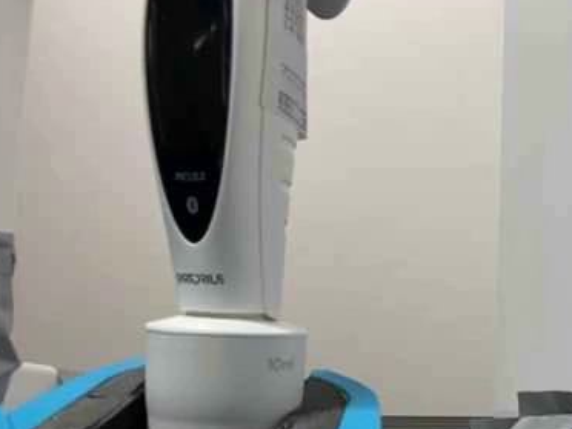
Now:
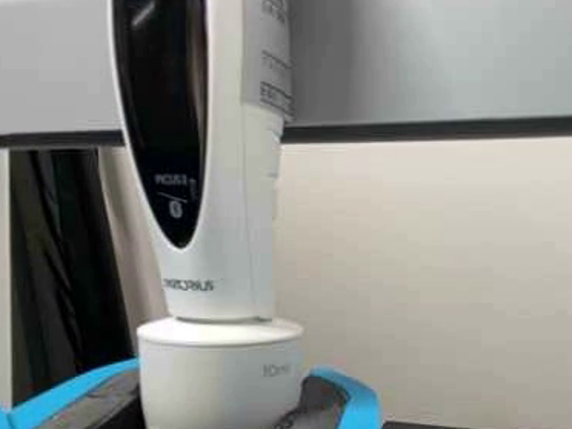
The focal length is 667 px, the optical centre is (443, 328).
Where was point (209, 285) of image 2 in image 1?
moved
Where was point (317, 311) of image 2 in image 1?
hidden
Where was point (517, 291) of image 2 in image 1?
[384, 298]
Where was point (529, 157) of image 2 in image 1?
[392, 181]
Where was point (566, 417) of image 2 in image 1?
[430, 413]
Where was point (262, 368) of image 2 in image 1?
moved
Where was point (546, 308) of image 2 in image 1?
[410, 312]
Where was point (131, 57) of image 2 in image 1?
on the gripper
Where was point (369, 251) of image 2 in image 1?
hidden
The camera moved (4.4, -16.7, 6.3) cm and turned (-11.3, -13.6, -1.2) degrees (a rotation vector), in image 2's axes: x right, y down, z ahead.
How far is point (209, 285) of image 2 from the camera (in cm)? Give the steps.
In image 1: it moved, so can't triangulate
Depth: about 10.9 cm
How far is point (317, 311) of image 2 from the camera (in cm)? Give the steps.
In image 1: hidden, so can't triangulate
Depth: about 89.2 cm
